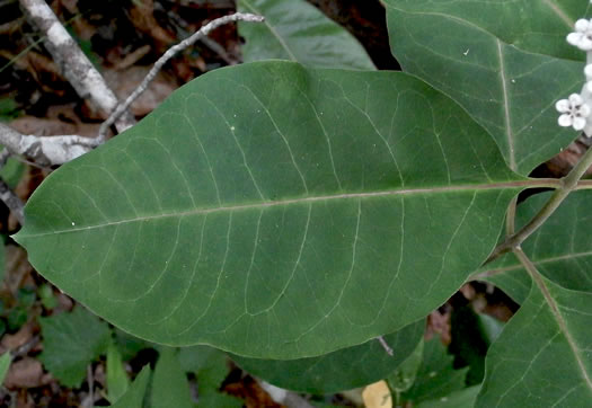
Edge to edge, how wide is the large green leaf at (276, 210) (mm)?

about 72 mm

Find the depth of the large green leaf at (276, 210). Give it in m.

about 0.234 m

